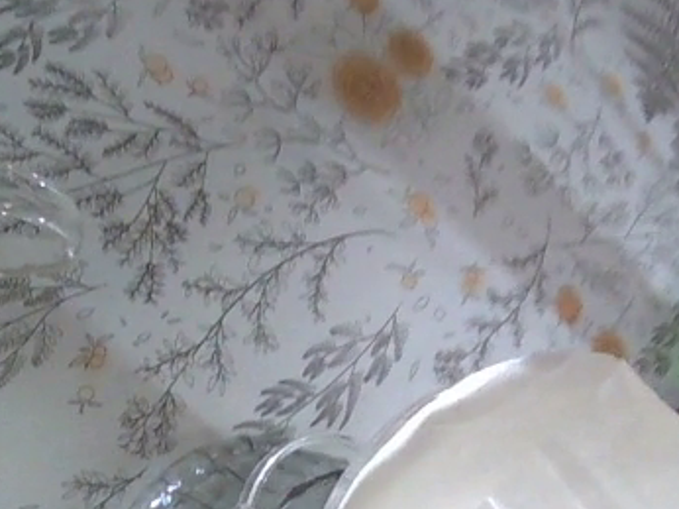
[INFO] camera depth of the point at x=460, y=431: 14 cm.
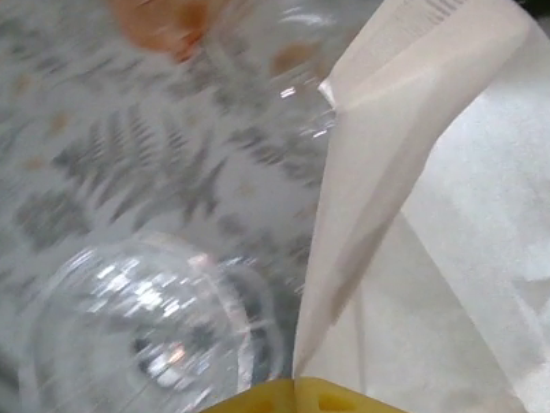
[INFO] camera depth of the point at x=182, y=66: 44 cm.
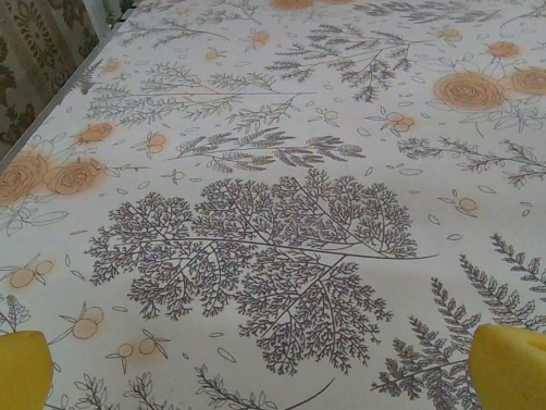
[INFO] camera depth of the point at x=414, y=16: 33 cm.
